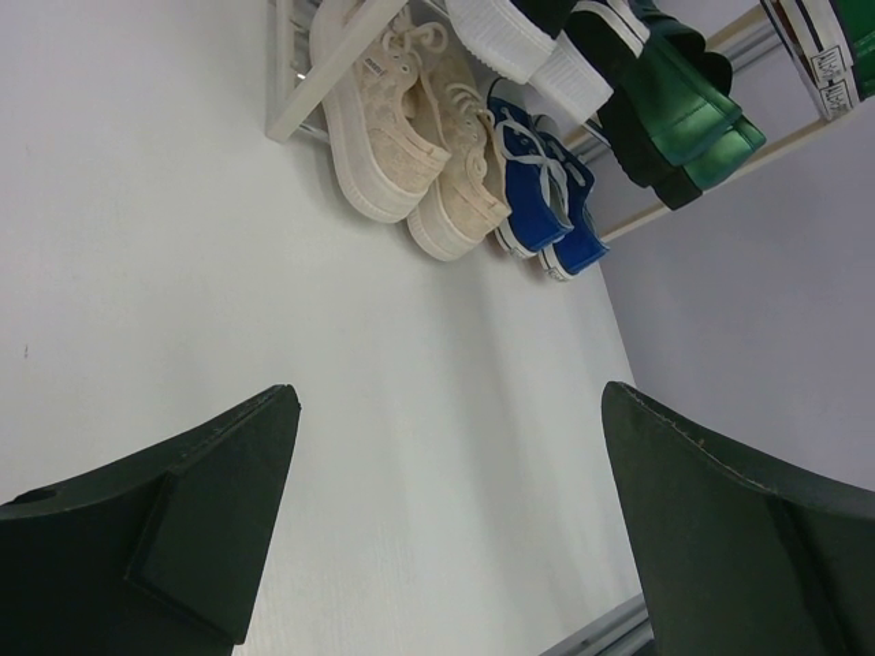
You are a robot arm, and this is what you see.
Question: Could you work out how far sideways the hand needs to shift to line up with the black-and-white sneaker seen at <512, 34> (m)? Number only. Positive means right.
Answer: 0.041

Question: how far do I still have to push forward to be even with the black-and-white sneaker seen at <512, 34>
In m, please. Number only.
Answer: 0.292

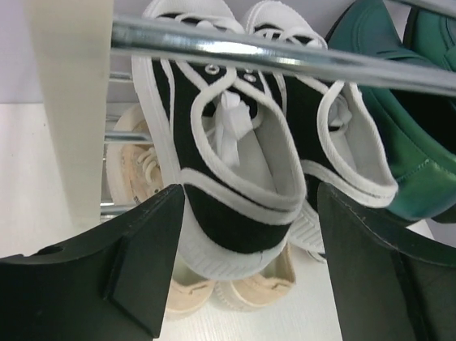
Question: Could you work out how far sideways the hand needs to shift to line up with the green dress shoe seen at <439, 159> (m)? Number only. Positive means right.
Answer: 0.133

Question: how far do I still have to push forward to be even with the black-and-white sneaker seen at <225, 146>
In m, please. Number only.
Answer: 0.032

